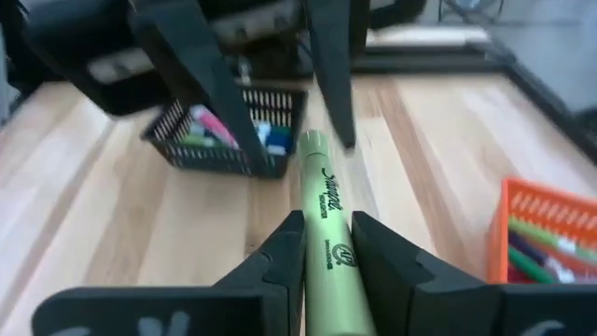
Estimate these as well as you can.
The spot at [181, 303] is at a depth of 3.6 centimetres.
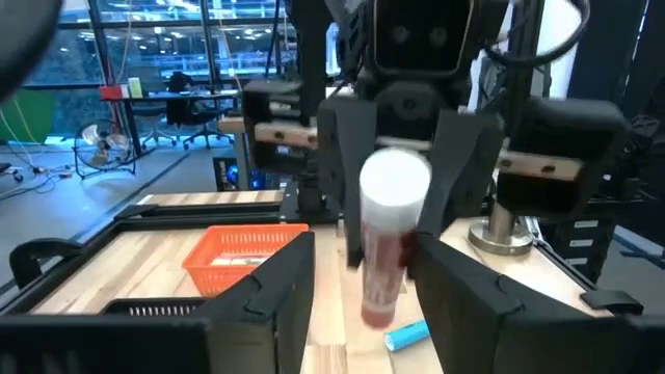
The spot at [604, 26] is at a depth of 200.4 centimetres.
